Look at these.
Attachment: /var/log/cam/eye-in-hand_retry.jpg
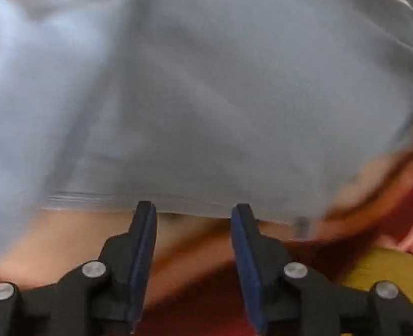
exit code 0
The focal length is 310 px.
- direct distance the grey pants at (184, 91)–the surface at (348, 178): 136 millimetres.
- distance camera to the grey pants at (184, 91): 177 millimetres.
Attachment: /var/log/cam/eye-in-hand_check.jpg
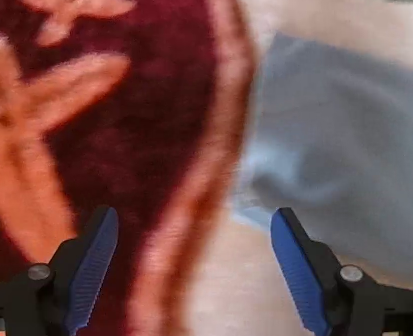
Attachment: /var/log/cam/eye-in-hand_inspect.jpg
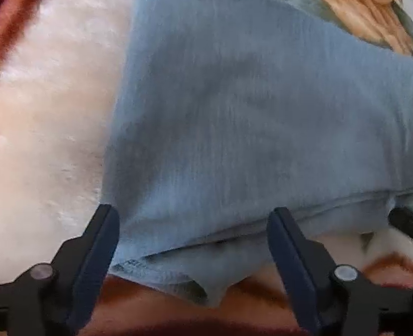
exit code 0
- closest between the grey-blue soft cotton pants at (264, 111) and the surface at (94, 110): The surface at (94, 110).
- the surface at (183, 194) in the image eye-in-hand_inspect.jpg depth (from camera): 150 millimetres.
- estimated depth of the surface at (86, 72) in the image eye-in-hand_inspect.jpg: 161 millimetres.
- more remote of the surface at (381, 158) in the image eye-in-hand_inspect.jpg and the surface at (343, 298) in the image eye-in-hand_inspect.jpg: The surface at (381, 158) in the image eye-in-hand_inspect.jpg.
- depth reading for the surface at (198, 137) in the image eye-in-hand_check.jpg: 177 millimetres.
